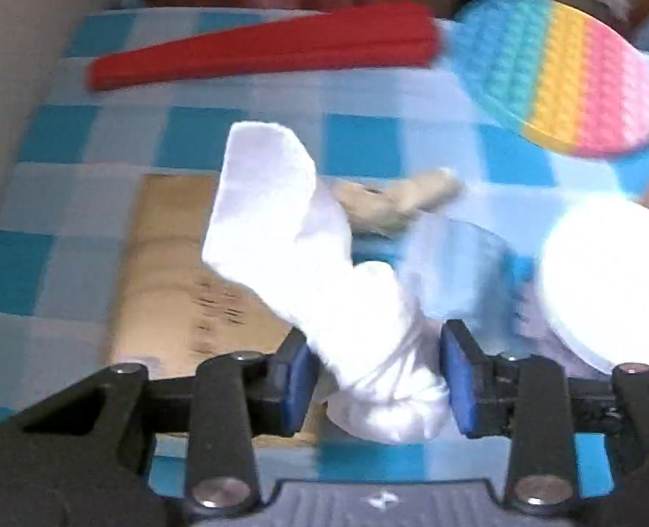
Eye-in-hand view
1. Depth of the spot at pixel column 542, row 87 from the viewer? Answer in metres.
0.400 metres.
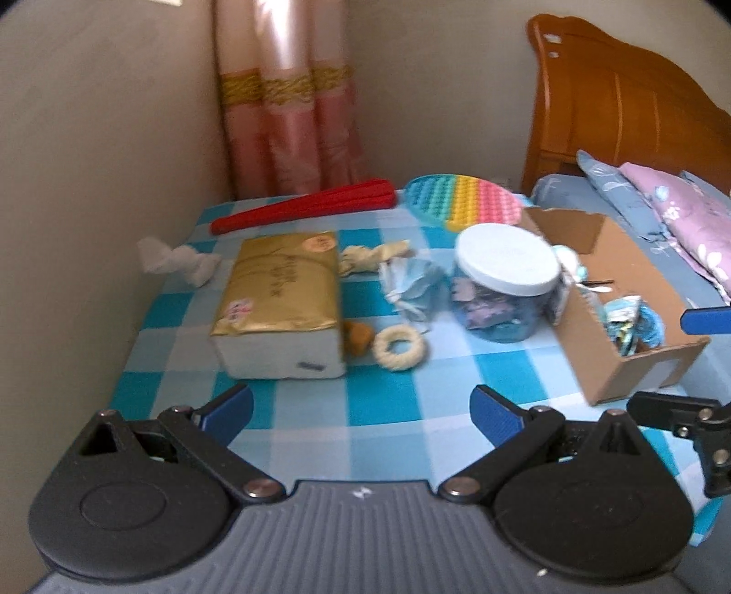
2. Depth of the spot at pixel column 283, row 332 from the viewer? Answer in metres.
0.235 metres.
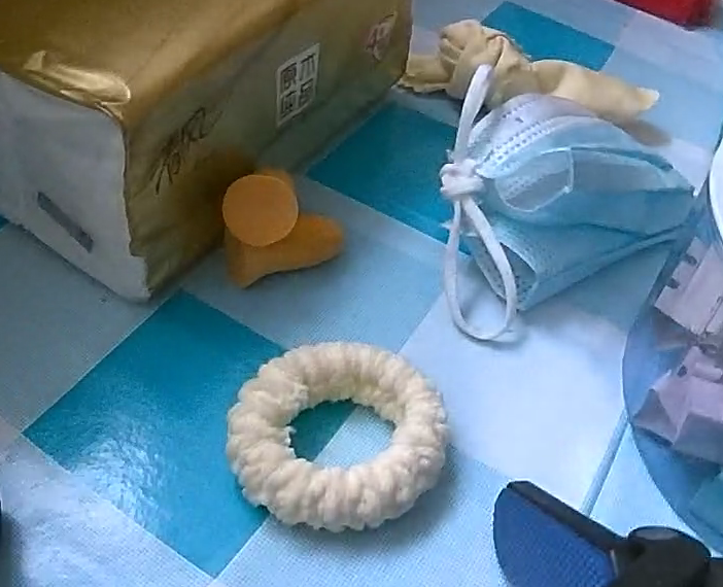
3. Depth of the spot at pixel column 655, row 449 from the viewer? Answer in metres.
0.174 metres.
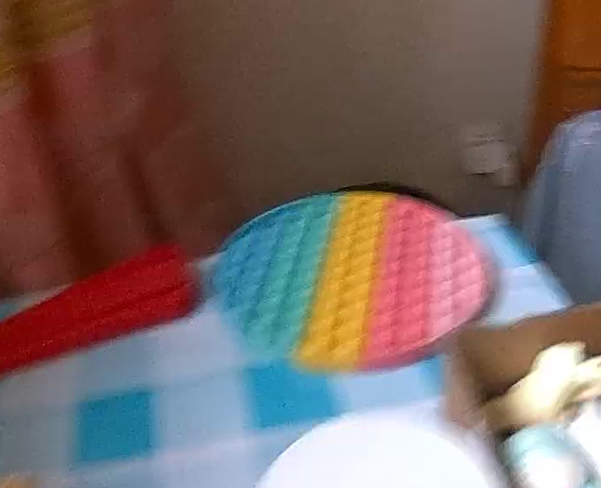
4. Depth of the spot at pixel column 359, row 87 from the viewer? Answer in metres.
1.193 metres.
